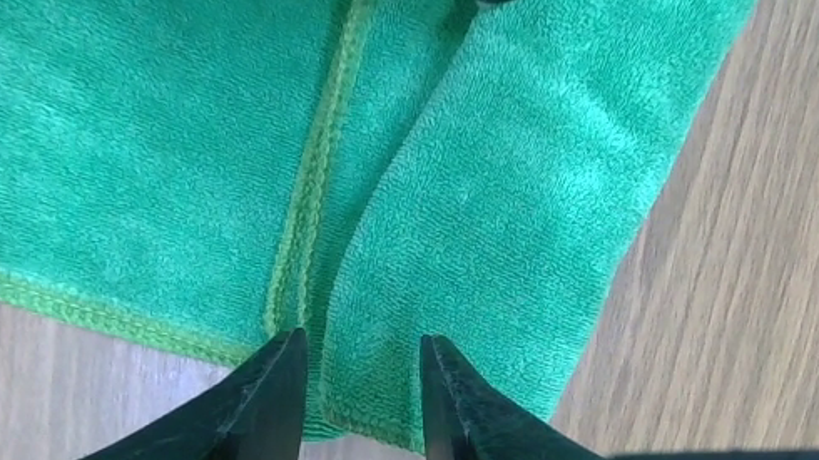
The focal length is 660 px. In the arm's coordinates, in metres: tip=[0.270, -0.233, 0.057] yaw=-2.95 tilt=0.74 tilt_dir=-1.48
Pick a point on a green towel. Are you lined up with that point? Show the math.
Green towel: pixel (179, 106)
Where the gripper would land if it went straight down: (359, 331)
Offset right in the image ≈ -0.046 m
Offset up in the image ≈ 0.057 m
Image right, in the arm's axes = (cos(yaw), sin(yaw)) = (cos(-2.95), sin(-2.95)) = (-0.982, -0.190)
Image up, in the arm's axes = (-sin(yaw), cos(yaw)) = (0.190, -0.982)
Move = offset right × image right + offset up × image up = -0.046 × (-0.982, -0.190) + 0.057 × (0.190, -0.982) = (0.056, -0.047) m
Goal = tip + move = (0.270, -0.233) + (0.056, -0.047) = (0.326, -0.280) m
Length of the move = √(0.056² + (-0.047)²) = 0.073 m
Lined up (within 0.02 m)? 0.073 ≥ 0.02, so no
